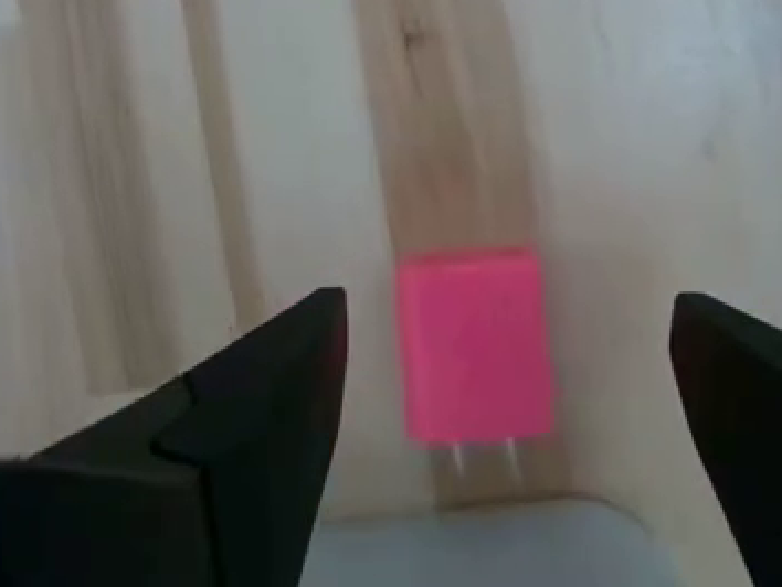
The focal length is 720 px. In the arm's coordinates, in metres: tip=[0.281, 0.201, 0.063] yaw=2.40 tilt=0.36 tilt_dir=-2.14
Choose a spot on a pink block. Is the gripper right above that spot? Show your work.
Pink block: pixel (473, 349)
Going straight down, the gripper lands at: (507, 285)
Gap right in the picture ≈ -0.008 m
Gap up in the picture ≈ -0.014 m
Picture right, in the arm's axes = (cos(yaw), sin(yaw)) = (cos(2.40), sin(2.40)) = (-0.737, 0.675)
Picture up, in the arm's axes = (-sin(yaw), cos(yaw)) = (-0.675, -0.737)
Move = gap right × picture right + gap up × picture up = -0.008 × (-0.737, 0.675) + (-0.014) × (-0.675, -0.737) = (0.015, 0.005) m
New position = tip + move = (0.281, 0.201) + (0.015, 0.005) = (0.296, 0.206) m
Distance to move = √(0.015² + 0.005²) = 0.016 m
Lined up (within 0.02 m)? 0.016 < 0.02, so yes
